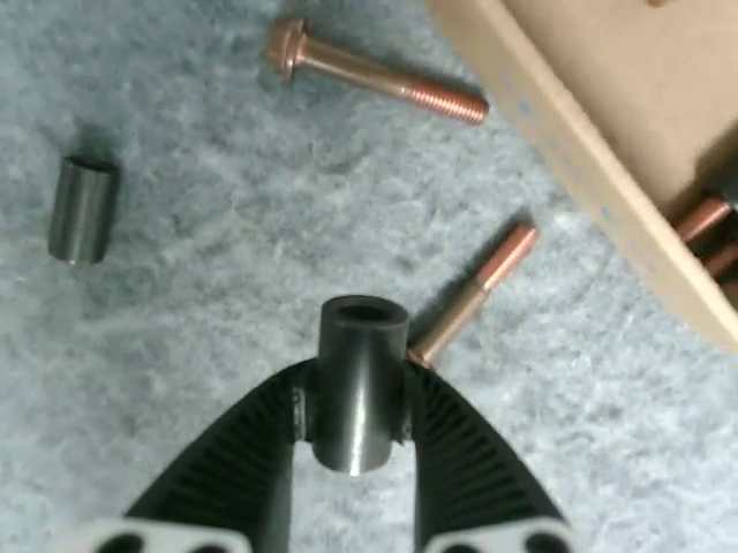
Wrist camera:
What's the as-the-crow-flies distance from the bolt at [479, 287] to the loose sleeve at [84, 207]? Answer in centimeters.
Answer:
14.0cm
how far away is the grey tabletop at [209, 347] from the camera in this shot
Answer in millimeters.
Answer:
206mm
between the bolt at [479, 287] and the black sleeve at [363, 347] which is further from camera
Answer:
the bolt
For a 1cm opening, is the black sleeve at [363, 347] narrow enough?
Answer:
no
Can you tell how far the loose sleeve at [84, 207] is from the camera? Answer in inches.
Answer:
6.9in
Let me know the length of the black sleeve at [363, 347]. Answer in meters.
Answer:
0.040m
